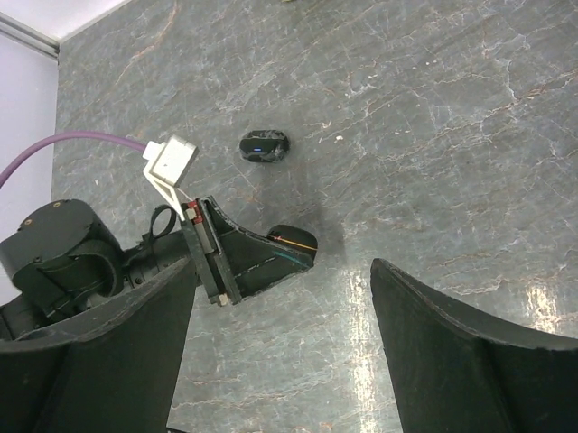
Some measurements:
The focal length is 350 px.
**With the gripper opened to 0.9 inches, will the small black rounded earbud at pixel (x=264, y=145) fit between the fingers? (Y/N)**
N

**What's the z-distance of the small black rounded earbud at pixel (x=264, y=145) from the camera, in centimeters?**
About 42.2 centimeters.

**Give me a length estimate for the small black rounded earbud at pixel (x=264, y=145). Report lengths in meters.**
It measures roughly 0.064 meters.

